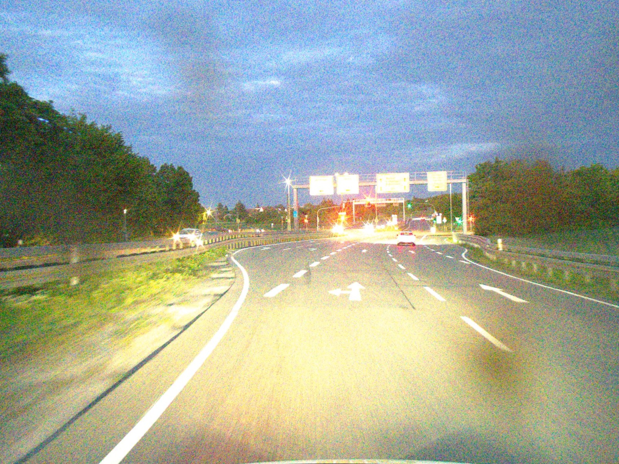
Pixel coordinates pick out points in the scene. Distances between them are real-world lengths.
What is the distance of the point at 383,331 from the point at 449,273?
44.8 ft

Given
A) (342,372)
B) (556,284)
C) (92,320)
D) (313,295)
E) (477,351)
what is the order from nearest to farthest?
(342,372) → (477,351) → (92,320) → (313,295) → (556,284)

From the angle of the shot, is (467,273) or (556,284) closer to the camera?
(556,284)

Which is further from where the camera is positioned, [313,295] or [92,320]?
[313,295]

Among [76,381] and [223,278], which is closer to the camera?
[76,381]

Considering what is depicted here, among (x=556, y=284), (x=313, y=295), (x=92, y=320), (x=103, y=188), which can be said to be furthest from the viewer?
(x=103, y=188)

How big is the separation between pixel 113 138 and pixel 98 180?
205 inches

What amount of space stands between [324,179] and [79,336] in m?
71.4

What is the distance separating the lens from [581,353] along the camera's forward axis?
7.74 meters

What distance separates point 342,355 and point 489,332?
295 cm

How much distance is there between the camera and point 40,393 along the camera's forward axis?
6.04 metres

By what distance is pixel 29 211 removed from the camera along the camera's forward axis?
39.8 meters

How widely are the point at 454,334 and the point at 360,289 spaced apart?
7.18m

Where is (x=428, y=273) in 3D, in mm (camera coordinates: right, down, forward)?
(4315, 1436, 22544)

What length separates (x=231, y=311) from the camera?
11543 mm

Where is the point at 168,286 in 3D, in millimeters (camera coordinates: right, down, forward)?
(-3472, 1283, 15574)

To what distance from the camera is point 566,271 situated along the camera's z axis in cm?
2177

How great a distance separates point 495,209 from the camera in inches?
3038

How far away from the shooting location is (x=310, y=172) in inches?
3145

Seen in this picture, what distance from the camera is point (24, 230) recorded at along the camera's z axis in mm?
39438

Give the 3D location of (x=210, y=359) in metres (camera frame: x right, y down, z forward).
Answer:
(-1.15, 1.41, 7.32)

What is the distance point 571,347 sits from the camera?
809 cm

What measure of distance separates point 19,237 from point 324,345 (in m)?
36.8
